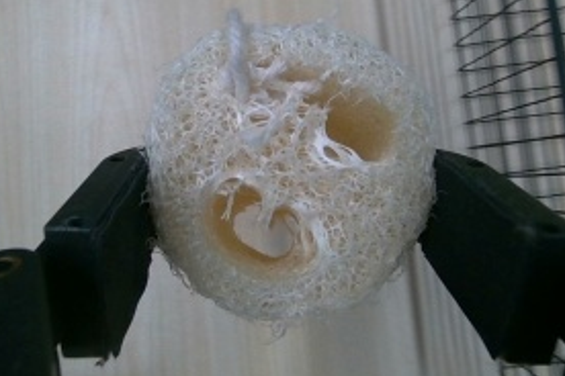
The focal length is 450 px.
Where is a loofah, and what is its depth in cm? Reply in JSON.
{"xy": [289, 137], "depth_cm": 8.4}
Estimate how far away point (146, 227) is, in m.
0.089
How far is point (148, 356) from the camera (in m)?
0.218
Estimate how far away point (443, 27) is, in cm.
22.7
